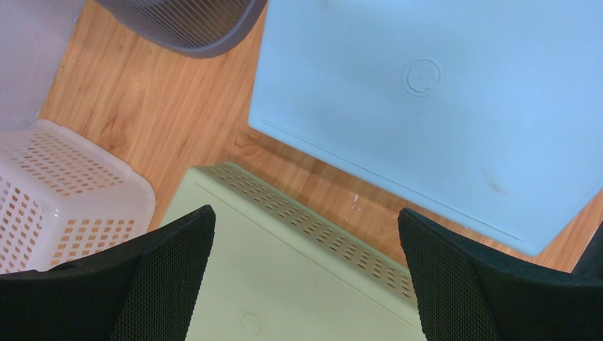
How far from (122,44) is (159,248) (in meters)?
0.457

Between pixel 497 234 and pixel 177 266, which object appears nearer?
pixel 177 266

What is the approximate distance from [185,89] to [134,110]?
8.6cm

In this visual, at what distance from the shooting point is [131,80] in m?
0.430

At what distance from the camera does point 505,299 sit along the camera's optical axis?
68mm

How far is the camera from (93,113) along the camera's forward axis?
1.459ft

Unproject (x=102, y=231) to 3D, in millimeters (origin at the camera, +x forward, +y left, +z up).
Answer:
(372, 251, -72)

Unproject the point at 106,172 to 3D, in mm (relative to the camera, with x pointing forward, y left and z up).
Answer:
(408, 269, 1)

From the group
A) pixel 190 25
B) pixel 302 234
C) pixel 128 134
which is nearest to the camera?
pixel 302 234

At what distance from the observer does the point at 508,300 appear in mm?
68

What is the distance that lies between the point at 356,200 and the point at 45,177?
1.186 ft

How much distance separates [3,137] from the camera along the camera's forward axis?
0.395 meters

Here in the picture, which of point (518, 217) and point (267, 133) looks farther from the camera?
point (267, 133)

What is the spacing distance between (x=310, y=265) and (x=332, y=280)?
0.023 meters

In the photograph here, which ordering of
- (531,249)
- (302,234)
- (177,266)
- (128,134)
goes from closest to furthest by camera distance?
(177,266) < (531,249) < (302,234) < (128,134)

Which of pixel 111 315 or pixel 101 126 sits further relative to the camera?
pixel 101 126

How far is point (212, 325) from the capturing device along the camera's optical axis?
29.1cm

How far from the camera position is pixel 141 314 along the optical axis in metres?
0.084

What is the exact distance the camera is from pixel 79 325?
0.204ft

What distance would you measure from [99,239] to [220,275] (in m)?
0.191

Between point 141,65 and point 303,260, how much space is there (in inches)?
14.14

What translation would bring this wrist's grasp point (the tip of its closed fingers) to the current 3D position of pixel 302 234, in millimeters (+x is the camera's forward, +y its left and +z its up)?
(130, 3, -37)

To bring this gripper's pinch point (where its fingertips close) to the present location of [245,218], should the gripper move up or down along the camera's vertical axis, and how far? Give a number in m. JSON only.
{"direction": "down", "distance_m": 0.023}

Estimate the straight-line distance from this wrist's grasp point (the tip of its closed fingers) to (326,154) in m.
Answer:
0.124

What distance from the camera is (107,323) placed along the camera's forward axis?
2.75 inches

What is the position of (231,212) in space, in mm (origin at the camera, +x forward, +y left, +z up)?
(290, 71, -36)

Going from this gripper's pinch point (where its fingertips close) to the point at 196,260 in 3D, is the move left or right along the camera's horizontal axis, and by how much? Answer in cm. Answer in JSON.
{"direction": "left", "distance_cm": 4.4}
